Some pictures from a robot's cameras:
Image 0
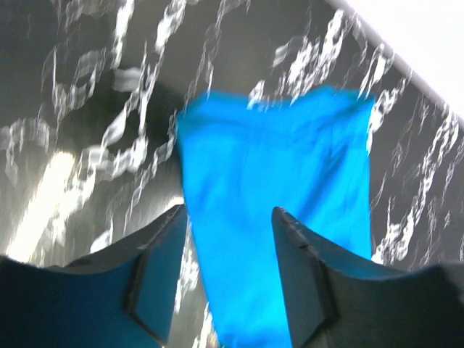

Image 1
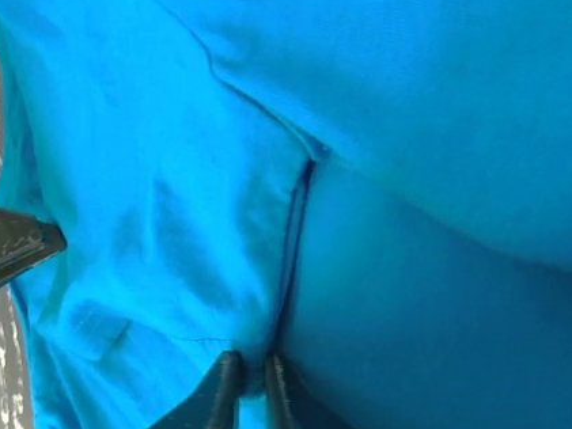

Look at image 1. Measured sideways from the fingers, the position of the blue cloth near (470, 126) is 3.6cm to the right.
